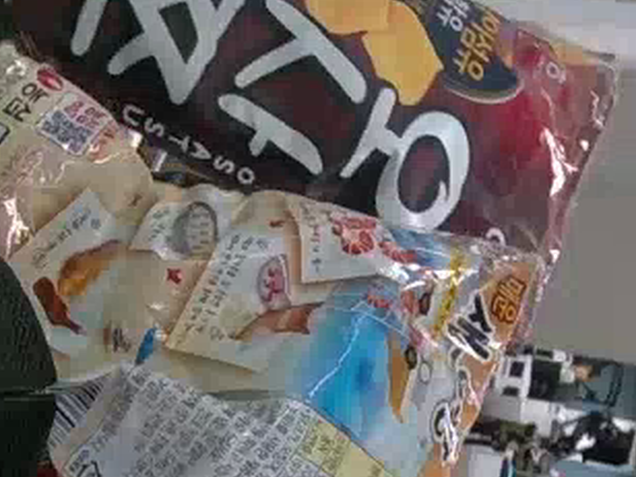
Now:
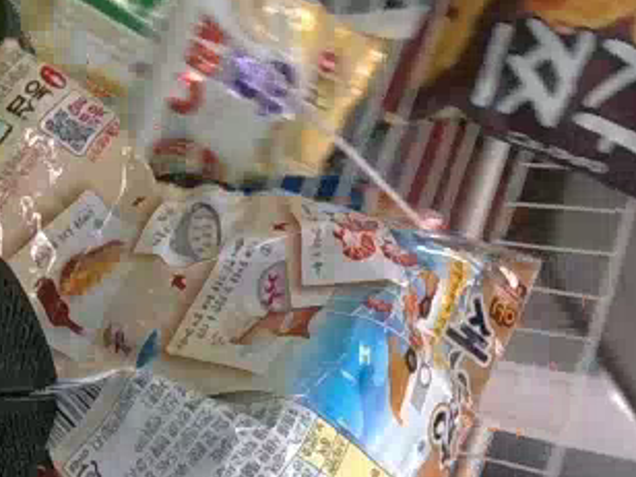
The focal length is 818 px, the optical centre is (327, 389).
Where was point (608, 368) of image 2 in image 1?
hidden
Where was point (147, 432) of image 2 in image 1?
moved
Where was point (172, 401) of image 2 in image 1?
moved
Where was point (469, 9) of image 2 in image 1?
out of view
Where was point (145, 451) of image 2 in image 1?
moved
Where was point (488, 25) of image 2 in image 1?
out of view
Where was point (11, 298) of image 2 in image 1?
on the gripper
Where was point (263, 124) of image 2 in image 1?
out of view
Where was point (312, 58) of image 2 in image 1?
out of view
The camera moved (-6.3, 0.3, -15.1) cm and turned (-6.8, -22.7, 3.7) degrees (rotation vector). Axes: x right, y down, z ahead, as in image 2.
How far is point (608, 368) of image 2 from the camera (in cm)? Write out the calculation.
Same point in image 1: hidden, so can't triangulate
Depth by eye ≈ 136.8 cm
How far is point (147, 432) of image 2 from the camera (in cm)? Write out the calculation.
Same point in image 1: it moved, so can't triangulate
Depth by eye ≈ 15.3 cm
